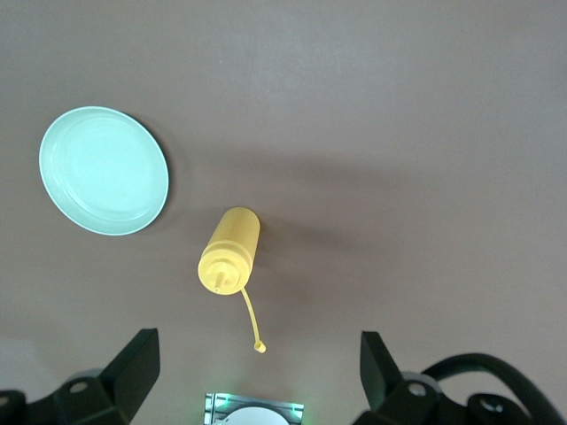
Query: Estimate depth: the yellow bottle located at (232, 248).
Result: 40.4 cm
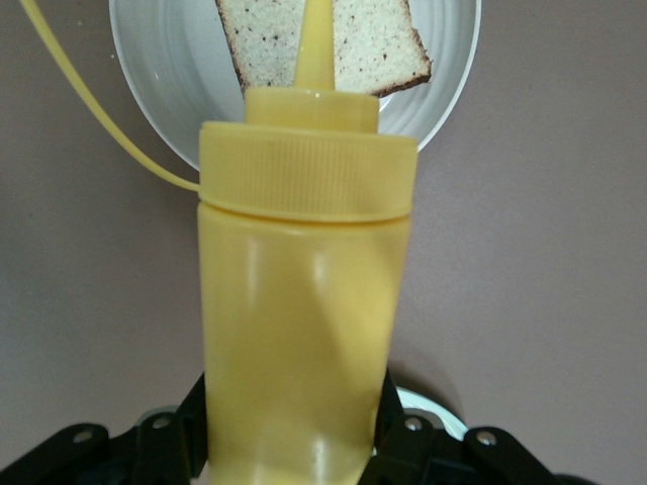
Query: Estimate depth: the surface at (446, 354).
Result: 28.0 cm
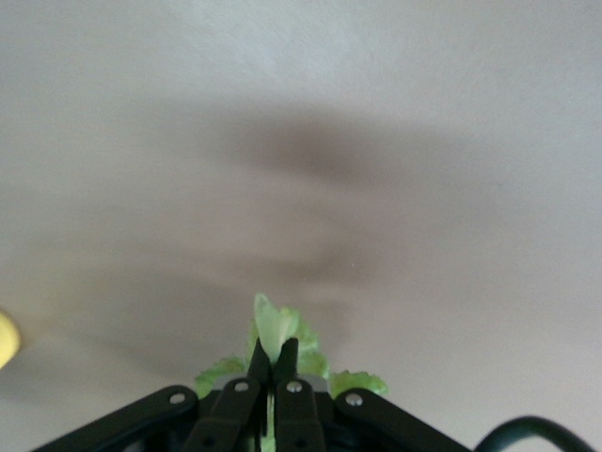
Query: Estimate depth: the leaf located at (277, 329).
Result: 15.8 cm
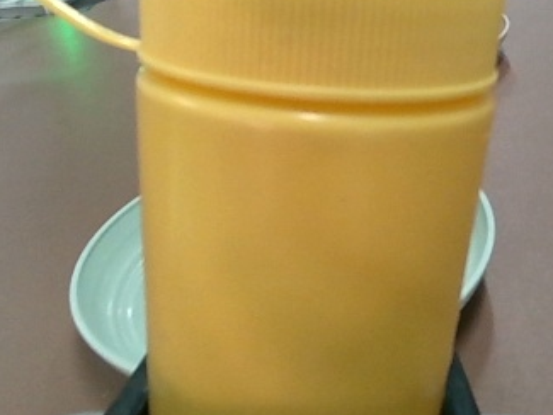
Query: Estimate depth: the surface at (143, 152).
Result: 11.0 cm
